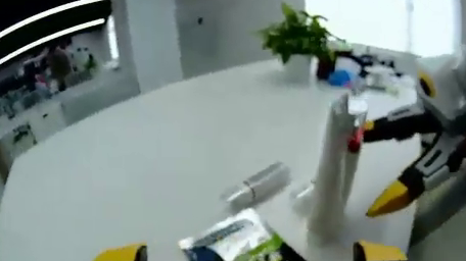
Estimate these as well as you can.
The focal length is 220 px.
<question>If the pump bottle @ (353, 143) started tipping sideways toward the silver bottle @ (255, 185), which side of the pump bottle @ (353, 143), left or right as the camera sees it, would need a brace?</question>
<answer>Left.</answer>
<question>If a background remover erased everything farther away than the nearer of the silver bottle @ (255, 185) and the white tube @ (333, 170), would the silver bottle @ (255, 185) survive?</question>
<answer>No.</answer>
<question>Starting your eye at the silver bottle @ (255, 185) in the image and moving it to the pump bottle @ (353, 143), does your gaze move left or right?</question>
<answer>Right.</answer>
